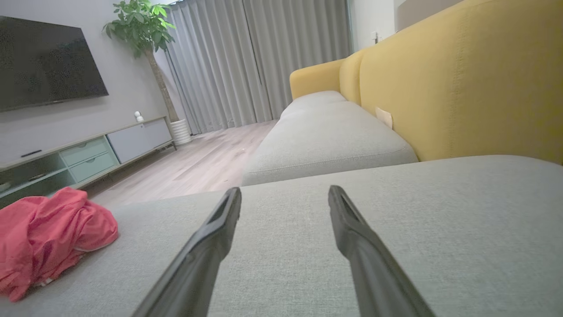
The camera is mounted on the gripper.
[request] Say the depth of the point at <124, 139>.
[reply] 228.5cm
[request] What's the distance from my viewpoint to the point at <267, 39>?
[reply] 340.0cm
[request] What's the distance from my viewpoint to the garment @ <48, 238>?
[reply] 30.6cm
[request] Using depth, how far is the potted plant @ <145, 44> from the garment @ <48, 238>?
[reply] 360.6cm
